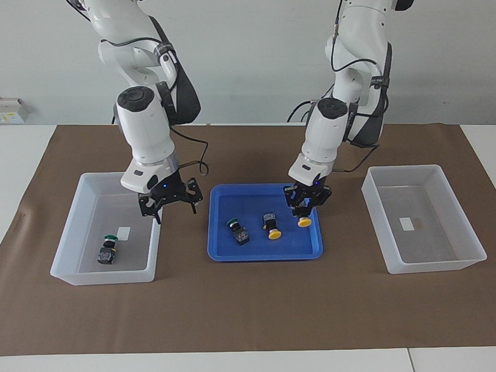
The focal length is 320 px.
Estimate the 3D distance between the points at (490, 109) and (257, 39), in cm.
162.3
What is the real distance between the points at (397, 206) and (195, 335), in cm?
72.6
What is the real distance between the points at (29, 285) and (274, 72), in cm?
149.0
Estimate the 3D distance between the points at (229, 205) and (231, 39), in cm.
100.6
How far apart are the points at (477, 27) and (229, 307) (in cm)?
183.4
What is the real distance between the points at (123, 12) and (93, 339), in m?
0.771
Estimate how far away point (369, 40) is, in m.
0.748
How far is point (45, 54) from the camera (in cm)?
163.0
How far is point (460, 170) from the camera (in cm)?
113.8
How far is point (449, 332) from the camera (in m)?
0.818
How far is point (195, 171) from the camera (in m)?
1.104
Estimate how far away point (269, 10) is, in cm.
150.7
